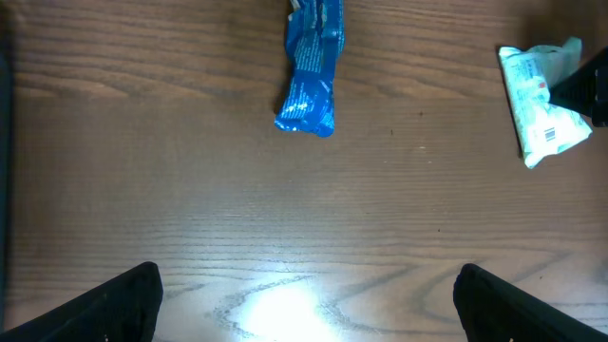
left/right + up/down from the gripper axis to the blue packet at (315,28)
right 0.8 cm, then up 6.6 cm
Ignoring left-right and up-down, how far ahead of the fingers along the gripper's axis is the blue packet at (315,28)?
23.8 cm
